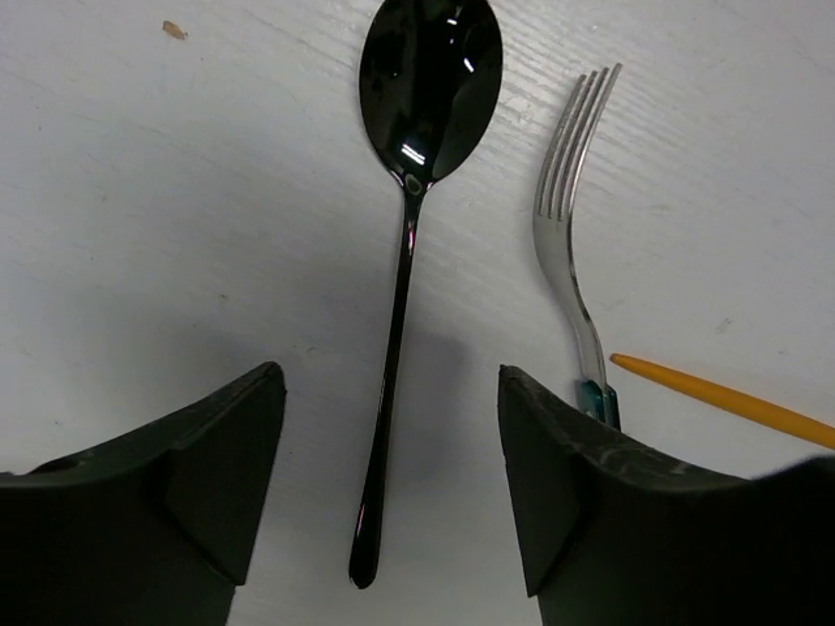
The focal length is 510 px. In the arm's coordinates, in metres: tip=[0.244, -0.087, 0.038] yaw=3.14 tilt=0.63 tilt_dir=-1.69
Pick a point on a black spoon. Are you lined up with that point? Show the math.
Black spoon: pixel (431, 71)
Going straight down, the gripper lands at: (386, 348)
Error right in the picture ~ 0.013 m
Error up in the picture ~ 0.083 m
Picture right, in the arm's axes = (cos(yaw), sin(yaw)) = (cos(3.14), sin(3.14)) = (-1.000, 0.002)
Picture up, in the arm's axes = (-sin(yaw), cos(yaw)) = (-0.002, -1.000)
Move = error right * picture right + error up * picture up = 0.013 * (-1.000, 0.002) + 0.083 * (-0.002, -1.000) = (-0.013, -0.083) m
Target = tip + move = (0.244, -0.087) + (-0.013, -0.083) = (0.231, -0.170) m
Length of the move = sqrt((-0.013)**2 + (-0.083)**2) = 0.084 m
Lined up (within 0.02 m)? 0.084 >= 0.02, so no
